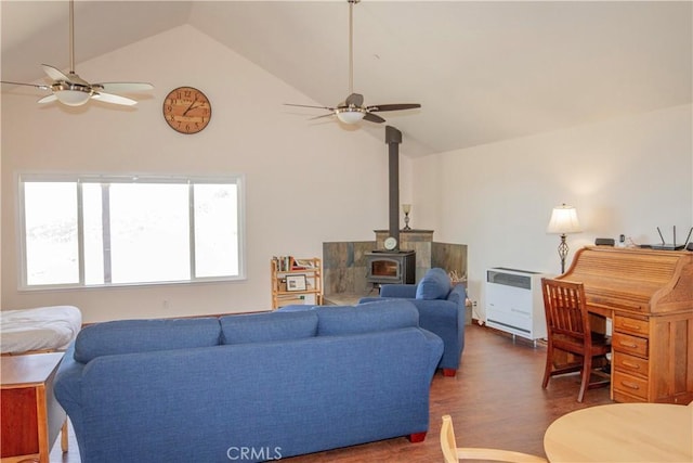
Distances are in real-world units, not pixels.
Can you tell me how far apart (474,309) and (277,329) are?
4.57m

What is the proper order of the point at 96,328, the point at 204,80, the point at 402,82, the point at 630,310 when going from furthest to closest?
the point at 204,80, the point at 402,82, the point at 630,310, the point at 96,328

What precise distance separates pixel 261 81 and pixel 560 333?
5.64 m

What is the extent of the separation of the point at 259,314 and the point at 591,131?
4.06 metres

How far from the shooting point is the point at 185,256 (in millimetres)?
7086

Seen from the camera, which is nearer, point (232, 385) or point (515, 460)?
point (515, 460)

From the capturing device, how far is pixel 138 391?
2514 mm

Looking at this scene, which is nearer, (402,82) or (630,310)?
(630,310)

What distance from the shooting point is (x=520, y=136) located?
19.3ft

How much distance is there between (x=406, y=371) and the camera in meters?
3.05

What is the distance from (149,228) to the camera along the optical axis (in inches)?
272

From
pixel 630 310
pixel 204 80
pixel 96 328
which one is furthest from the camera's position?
pixel 204 80

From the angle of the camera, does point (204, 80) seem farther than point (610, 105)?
Yes

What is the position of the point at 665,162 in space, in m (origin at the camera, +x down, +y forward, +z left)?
(-0.63, 4.23, -2.90)

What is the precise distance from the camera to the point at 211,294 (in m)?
7.18

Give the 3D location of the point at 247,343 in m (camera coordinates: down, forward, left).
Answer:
(0.67, 2.78, 0.59)

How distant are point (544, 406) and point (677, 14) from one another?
10.1 feet

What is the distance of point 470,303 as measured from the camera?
666cm

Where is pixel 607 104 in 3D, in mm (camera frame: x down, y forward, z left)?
(-1237, 4547, -2554)

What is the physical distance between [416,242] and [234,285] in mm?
3005

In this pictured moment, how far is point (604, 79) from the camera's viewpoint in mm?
4242

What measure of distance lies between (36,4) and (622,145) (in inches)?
224

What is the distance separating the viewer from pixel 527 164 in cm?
580
